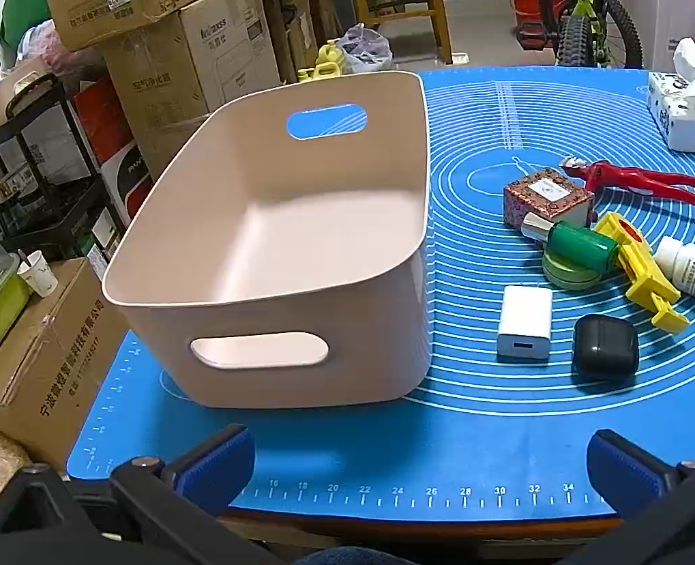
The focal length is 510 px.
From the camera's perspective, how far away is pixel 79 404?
0.91 meters

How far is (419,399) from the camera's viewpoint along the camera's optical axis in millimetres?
312

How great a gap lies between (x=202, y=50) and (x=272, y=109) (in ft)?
2.13

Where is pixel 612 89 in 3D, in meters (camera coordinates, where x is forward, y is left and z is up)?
(0.600, -0.356, 0.276)

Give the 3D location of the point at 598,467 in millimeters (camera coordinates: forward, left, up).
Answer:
(118, -66, -49)

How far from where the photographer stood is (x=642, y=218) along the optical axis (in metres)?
0.39

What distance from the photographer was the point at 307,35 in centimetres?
166.5

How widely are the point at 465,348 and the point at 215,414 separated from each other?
17.8 centimetres

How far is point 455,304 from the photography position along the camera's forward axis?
36.7 centimetres

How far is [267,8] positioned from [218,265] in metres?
1.12

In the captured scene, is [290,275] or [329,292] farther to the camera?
[290,275]

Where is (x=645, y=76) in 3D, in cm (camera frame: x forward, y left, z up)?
(62.0, -43.0, 31.8)

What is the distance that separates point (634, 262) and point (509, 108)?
0.35 m

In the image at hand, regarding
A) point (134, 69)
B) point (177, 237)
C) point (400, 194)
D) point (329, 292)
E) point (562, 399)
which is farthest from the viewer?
point (134, 69)

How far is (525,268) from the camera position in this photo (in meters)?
0.38

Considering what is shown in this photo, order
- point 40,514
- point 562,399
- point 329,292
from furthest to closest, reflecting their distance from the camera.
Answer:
point 562,399, point 329,292, point 40,514

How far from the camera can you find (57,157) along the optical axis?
106.5cm

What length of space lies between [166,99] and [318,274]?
822mm

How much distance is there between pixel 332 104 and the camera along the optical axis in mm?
465

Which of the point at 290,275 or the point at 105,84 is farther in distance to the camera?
the point at 105,84

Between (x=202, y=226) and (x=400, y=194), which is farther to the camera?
(x=400, y=194)

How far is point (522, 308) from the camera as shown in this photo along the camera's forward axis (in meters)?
0.32

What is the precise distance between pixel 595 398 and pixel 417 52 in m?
2.21
